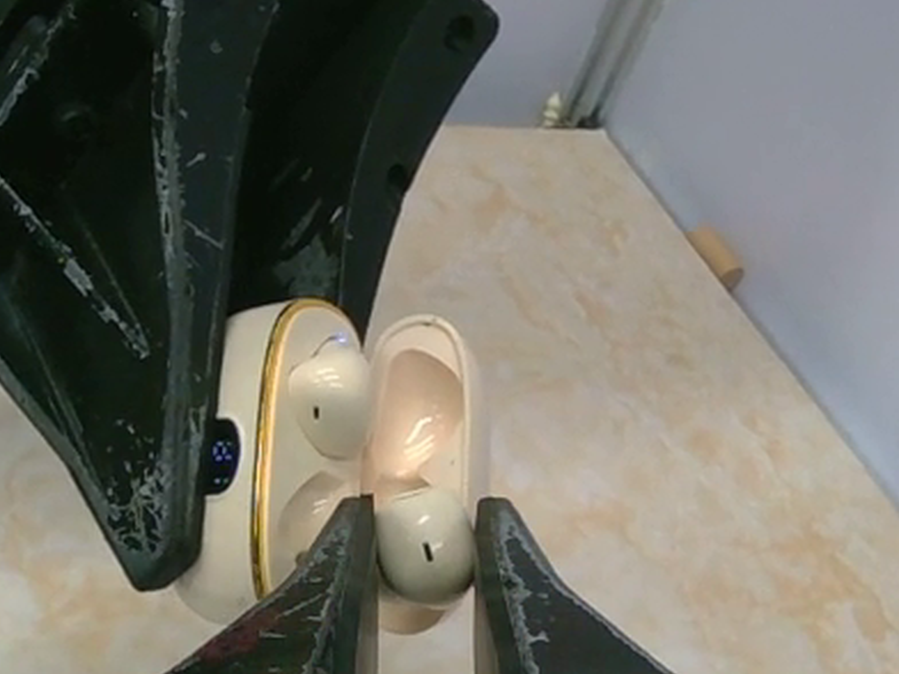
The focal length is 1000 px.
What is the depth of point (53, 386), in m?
0.170
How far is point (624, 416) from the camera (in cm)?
61.5
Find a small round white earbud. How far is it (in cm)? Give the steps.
Pixel: (326, 388)
Opposite edges: (329, 342), (329, 455)
Apparent size = 455 - 342 = 113 px
Physical size ≈ 1.8 cm
Depth = focal length · physical size / apparent size = 1000 · 1.8 / 113 = 15.9 cm
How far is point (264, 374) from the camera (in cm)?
15.4
